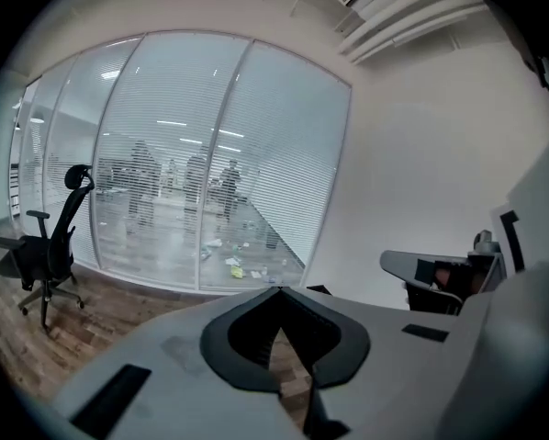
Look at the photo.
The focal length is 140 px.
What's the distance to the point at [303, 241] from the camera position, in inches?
The point at [303, 241] is at a depth of 49.8 inches.
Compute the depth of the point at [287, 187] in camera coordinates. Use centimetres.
The estimated depth of the point at [287, 187] from the camera is 109.6 centimetres.
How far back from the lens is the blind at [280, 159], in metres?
The camera is separated from the blind at [280, 159] by 1.022 metres.
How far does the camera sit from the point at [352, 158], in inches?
Looking through the camera, the point at [352, 158] is about 46.0 inches away.
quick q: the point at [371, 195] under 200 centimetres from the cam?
yes
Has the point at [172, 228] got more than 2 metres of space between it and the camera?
no
